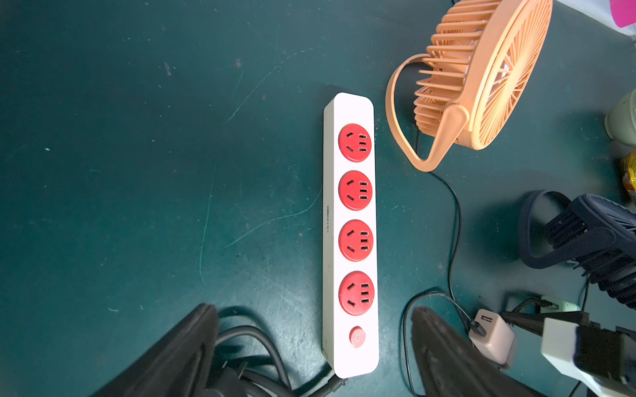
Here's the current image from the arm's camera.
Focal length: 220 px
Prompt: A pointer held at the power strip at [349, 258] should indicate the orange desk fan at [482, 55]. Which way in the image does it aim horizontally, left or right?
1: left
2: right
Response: 2: right

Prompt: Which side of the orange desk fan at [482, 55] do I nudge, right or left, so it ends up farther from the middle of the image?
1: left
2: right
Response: 1: left

